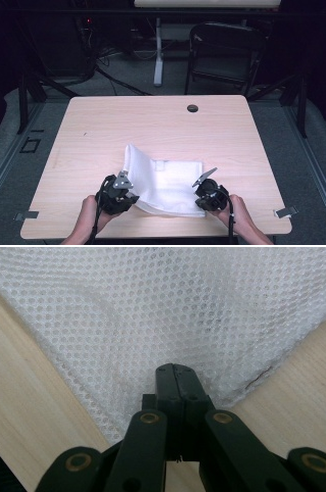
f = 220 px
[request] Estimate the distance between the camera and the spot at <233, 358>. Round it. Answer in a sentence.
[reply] In this image, the depth of the spot at <233, 358> is roughly 4 inches.
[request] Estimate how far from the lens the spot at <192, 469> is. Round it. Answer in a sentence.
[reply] By my estimate, the spot at <192, 469> is 4 inches from the camera.
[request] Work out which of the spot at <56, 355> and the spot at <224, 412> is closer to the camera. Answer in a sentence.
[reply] Comparing the spot at <56, 355> and the spot at <224, 412>, the smaller distance from the camera belongs to the spot at <224, 412>.
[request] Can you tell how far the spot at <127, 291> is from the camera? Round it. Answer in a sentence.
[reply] Measured from the camera, the spot at <127, 291> is 4 inches away.
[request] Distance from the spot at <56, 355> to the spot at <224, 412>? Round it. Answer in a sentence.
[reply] The spot at <224, 412> and the spot at <56, 355> sit about 3 inches from each other.
